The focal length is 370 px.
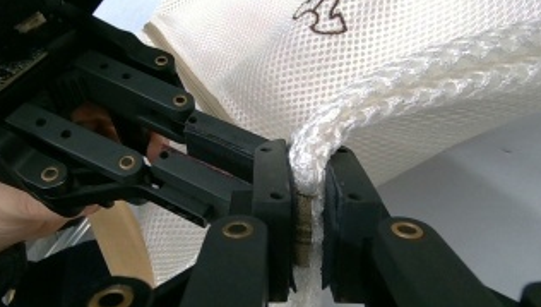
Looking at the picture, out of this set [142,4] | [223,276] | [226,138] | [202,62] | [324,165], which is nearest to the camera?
[223,276]

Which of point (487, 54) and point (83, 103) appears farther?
point (83, 103)

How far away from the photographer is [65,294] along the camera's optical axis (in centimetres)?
33.7

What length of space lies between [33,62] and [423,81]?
0.137 m

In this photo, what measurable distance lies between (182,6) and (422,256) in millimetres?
335

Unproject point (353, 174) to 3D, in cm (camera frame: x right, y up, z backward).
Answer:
(2.0, -0.5, -8.8)

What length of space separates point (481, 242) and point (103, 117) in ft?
0.548

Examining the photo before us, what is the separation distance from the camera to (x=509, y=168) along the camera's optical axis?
0.154 meters

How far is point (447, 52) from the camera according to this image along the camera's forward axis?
0.096 metres

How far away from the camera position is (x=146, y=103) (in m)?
0.145

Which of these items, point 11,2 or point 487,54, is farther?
point 11,2

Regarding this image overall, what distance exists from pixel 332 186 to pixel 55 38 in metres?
0.127

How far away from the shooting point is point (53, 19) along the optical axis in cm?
14.7

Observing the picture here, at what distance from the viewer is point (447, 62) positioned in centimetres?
9.5

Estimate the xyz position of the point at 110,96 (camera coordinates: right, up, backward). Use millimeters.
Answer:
(-63, 22, -147)

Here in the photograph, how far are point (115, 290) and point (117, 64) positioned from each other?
10.5cm

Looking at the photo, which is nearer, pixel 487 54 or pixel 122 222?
pixel 487 54

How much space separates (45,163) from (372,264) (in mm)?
116

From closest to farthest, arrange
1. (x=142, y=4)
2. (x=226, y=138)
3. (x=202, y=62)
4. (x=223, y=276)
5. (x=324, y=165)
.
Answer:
1. (x=223, y=276)
2. (x=324, y=165)
3. (x=226, y=138)
4. (x=202, y=62)
5. (x=142, y=4)

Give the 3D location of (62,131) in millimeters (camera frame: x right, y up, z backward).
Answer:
(-77, 8, -138)

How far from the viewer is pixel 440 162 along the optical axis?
17.0 cm

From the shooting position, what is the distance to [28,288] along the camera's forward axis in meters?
0.361

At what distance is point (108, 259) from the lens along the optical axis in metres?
0.300
